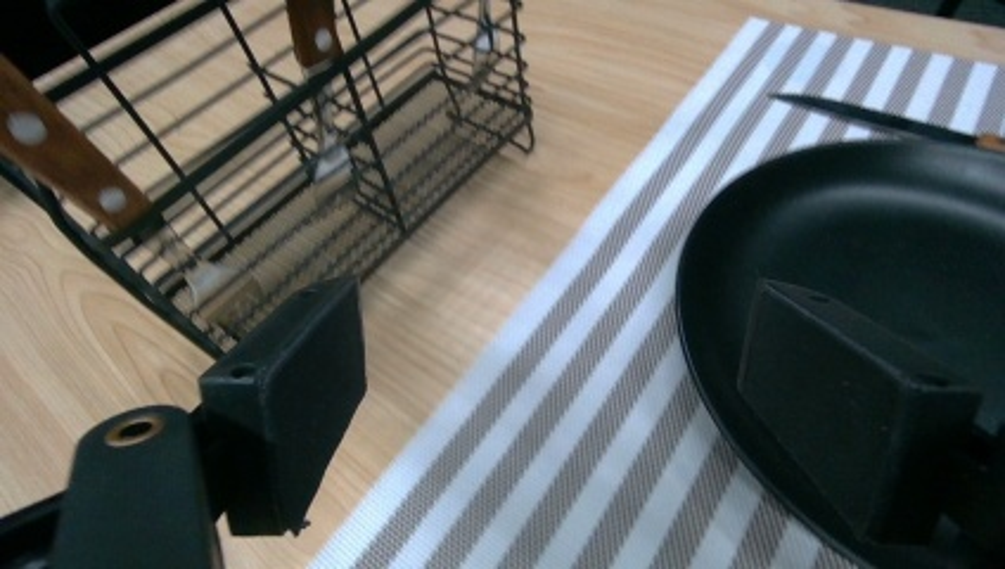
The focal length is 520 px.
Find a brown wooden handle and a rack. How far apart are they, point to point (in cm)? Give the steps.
Brown wooden handle: pixel (43, 143), depth ≈ 11.4 cm
Rack: pixel (212, 133), depth ≈ 37.4 cm
Gap in the image plane ≈ 13.5 cm
Depth gap = 37.4 − 11.4 = 26.0 cm
Straight-line distance = √(gap in the image plane² + depth gap²) = √(13.5² + 26.0²) = 29.3 cm
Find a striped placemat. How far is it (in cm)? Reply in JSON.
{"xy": [567, 468], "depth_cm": 20.9}
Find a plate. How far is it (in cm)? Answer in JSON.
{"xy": [863, 221], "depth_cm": 24.7}
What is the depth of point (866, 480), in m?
0.069
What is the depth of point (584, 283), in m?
0.260
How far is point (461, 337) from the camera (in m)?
0.251
